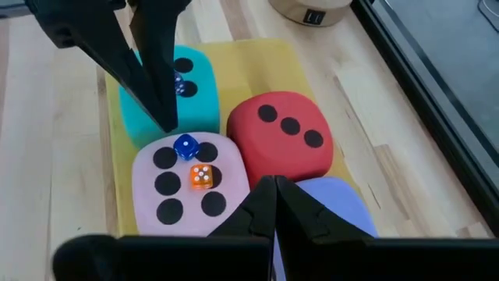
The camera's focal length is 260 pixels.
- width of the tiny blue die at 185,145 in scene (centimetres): 1.7
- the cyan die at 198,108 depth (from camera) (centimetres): 20.6
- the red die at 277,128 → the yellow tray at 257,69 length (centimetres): 15.8
